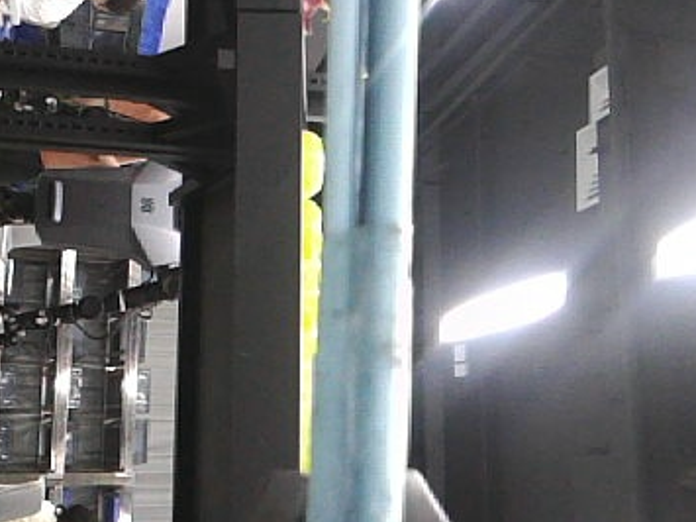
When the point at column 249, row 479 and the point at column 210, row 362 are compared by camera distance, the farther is the point at column 210, row 362.
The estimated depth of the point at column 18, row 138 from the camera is 1.66 m.
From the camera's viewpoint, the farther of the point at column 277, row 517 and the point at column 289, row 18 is the point at column 289, row 18.
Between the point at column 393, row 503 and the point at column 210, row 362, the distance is 1.90 m.
